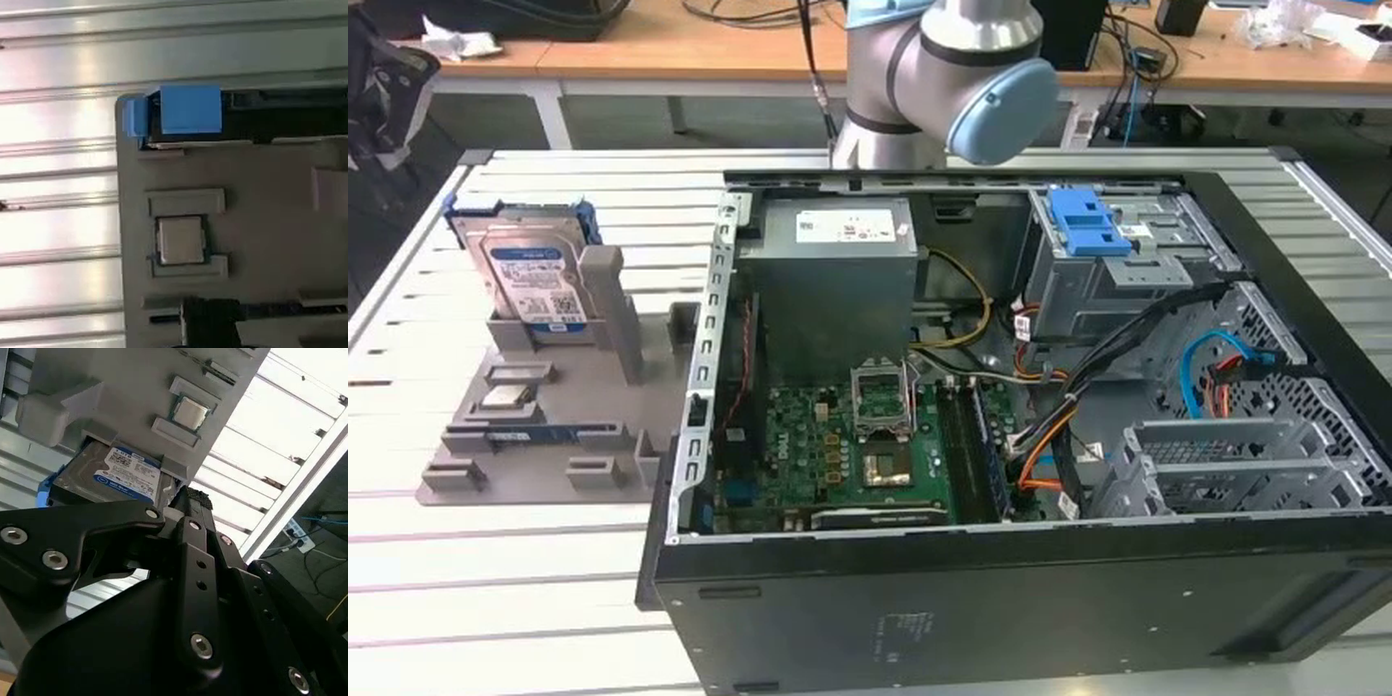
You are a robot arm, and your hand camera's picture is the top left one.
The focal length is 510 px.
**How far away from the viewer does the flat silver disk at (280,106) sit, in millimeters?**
roughly 221 mm

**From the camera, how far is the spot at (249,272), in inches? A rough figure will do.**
roughly 15 in

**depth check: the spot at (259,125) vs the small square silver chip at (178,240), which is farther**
the small square silver chip at (178,240)

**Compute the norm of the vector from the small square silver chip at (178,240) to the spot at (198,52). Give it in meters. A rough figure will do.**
roughly 0.14 m

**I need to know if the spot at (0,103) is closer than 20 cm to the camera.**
no

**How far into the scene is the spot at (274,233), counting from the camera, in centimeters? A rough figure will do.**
roughly 37 cm

